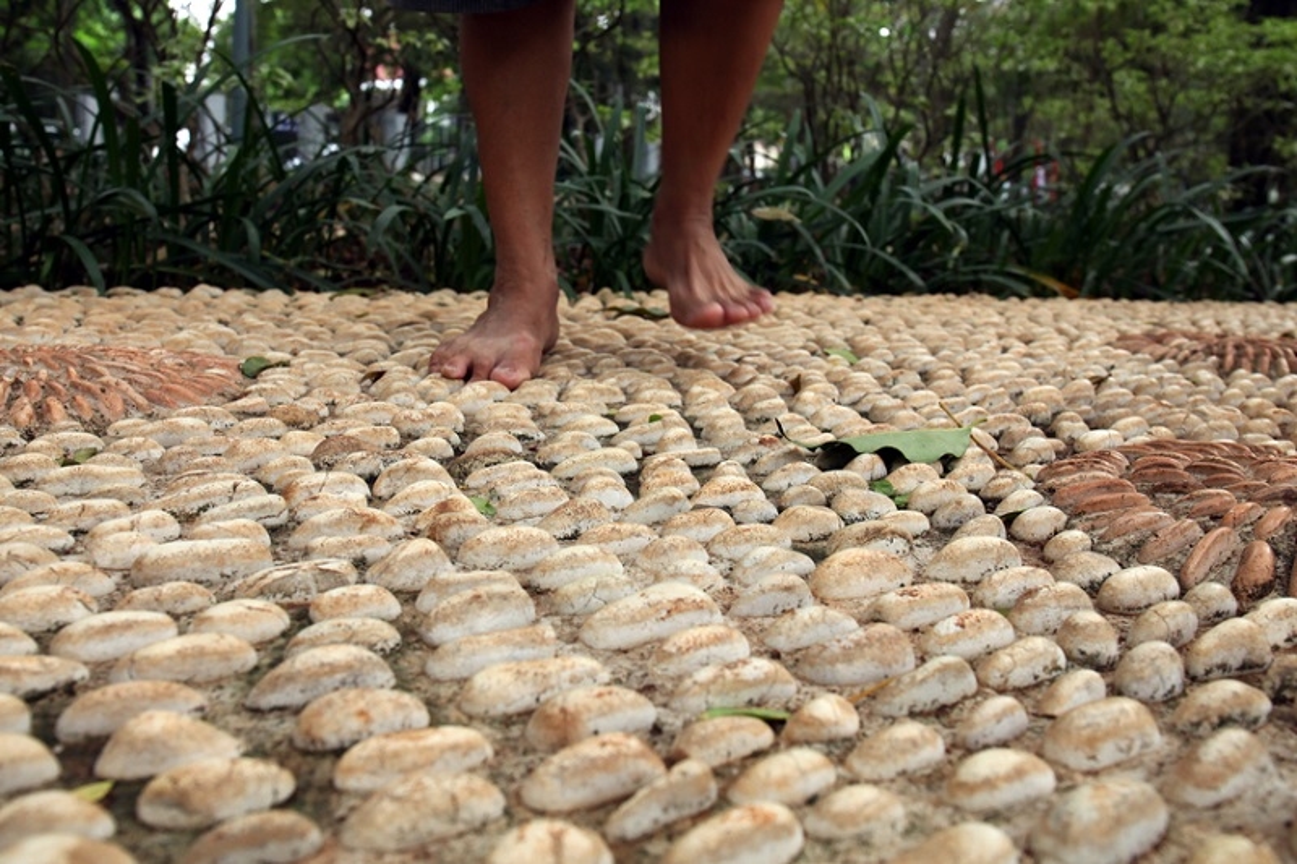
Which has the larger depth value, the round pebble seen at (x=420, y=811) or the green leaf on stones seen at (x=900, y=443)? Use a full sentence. Of the round pebble seen at (x=420, y=811) and the green leaf on stones seen at (x=900, y=443), the one sitting further away is the green leaf on stones.
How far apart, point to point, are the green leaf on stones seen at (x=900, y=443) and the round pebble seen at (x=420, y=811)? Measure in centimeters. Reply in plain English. Straight-line distance, the green leaf on stones seen at (x=900, y=443) to the round pebble seen at (x=420, y=811): 42.2 centimeters.
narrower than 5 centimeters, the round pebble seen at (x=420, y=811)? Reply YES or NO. YES.
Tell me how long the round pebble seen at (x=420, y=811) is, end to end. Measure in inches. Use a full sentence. Measured end to end, the round pebble seen at (x=420, y=811) is approximately 2.4 inches.
